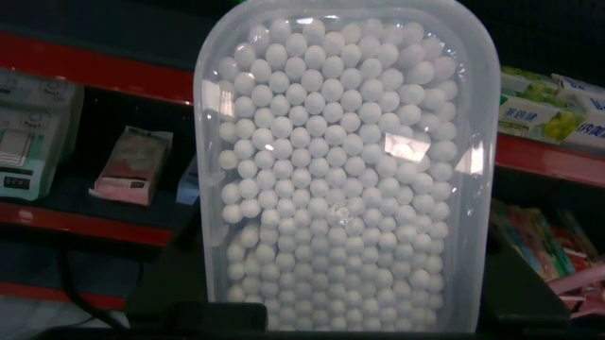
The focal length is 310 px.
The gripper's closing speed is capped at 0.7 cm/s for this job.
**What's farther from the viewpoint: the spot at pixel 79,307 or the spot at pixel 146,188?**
The spot at pixel 79,307

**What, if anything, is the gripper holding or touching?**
A clear container of white balls

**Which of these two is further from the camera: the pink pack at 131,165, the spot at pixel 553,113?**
The pink pack at 131,165

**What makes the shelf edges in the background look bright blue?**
They aren't blue; they're red

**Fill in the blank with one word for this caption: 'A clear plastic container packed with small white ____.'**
Balls

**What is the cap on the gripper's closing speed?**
The closing speed is capped at 0.7 cm/s.

